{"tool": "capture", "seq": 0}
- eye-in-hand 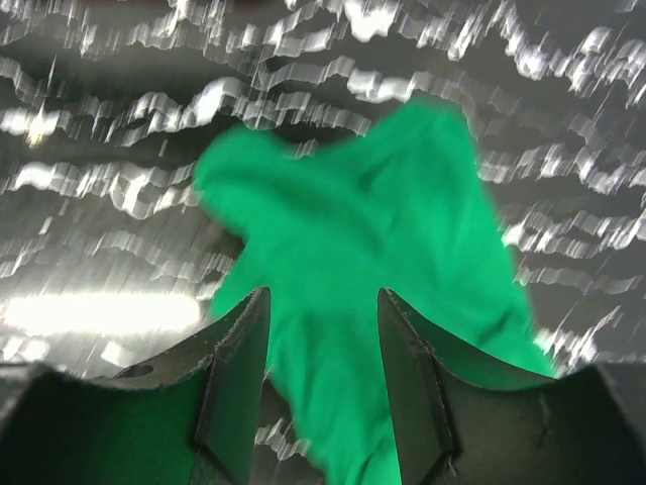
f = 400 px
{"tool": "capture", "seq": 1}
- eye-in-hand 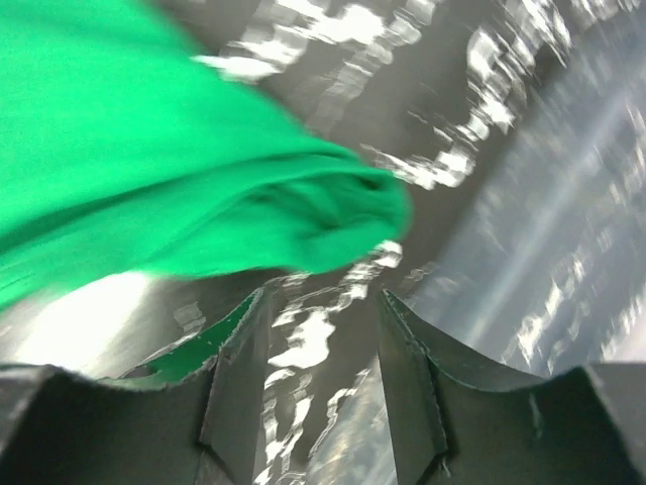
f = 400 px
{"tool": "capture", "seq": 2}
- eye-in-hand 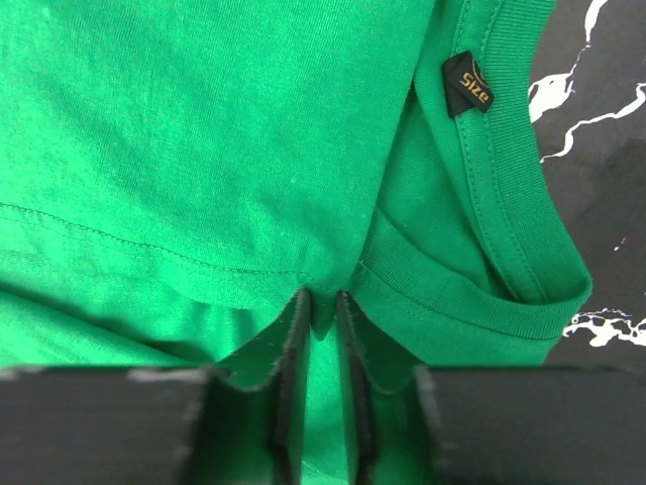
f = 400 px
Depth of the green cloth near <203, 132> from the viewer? 4.9 inches
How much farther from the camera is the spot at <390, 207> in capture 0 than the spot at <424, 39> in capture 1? 1.6 inches
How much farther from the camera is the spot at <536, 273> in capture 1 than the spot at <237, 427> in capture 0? 8.3 inches
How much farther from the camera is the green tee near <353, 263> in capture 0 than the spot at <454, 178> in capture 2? 5.8 inches
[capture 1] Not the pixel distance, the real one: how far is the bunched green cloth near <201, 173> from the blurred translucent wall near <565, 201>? 10.8 inches
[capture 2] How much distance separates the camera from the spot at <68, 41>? 4.5 inches
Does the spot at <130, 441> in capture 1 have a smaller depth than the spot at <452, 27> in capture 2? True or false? true
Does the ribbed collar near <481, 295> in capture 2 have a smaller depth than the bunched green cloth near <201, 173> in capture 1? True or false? true
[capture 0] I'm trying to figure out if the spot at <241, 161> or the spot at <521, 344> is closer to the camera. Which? the spot at <241, 161>
